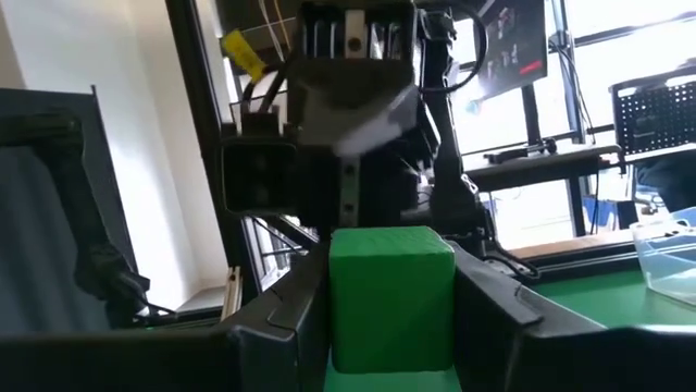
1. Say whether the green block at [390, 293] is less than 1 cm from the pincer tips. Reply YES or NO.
NO
